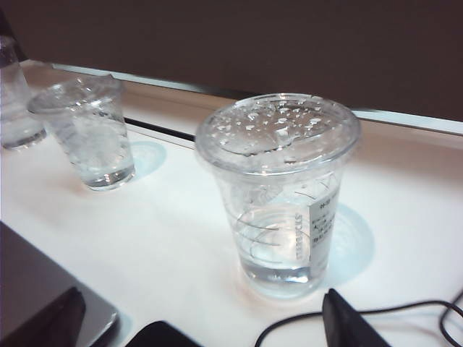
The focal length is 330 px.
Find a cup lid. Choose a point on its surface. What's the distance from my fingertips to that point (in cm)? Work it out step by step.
Where the fingertips would meet: at (204, 300), depth ≈ 9.6 cm
Cup lid: at (285, 133), depth ≈ 18.6 cm
Ahead = object depth - fingertip depth = 18.6 - 9.6 = 9.0 cm
Right of the fingertips ≈ 3.7 cm
Down from the fingertips ≈ -5.9 cm
Straight-line distance = sqrt(ahead^2 + right^2 + down^2) = sqrt(9.0^2 + 3.7^2 + (-5.9)^2) = 11.4 cm
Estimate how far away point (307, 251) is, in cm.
20.6
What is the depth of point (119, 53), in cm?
64.5
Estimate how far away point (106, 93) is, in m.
0.328
